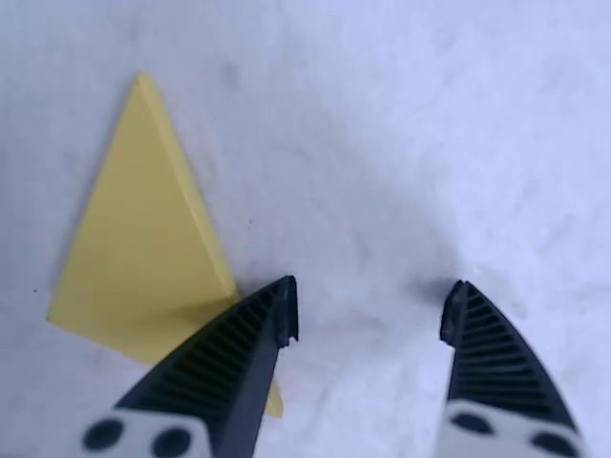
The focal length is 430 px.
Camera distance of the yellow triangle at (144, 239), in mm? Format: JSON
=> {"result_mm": 115}
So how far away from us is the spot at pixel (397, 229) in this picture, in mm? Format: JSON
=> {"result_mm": 121}
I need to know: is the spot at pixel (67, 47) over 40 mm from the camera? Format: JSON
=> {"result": true}
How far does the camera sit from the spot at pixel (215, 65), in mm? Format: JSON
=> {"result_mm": 107}
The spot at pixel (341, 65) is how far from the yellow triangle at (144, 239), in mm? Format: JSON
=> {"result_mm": 68}
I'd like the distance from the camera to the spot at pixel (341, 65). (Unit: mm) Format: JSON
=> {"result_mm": 109}
